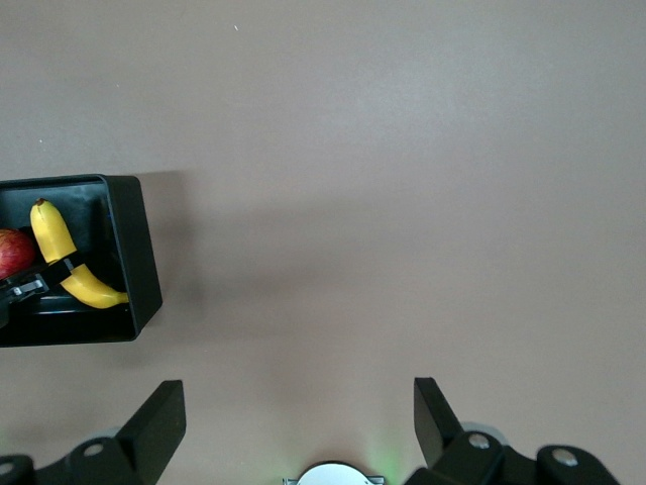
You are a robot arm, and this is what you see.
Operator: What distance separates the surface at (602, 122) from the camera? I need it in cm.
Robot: approx. 55.1 cm
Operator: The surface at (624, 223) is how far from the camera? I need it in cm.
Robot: approx. 58.3 cm
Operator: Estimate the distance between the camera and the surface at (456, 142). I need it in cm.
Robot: approx. 57.0 cm
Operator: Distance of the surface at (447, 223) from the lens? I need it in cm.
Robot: approx. 59.9 cm
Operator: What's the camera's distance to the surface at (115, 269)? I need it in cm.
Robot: approx. 64.9 cm
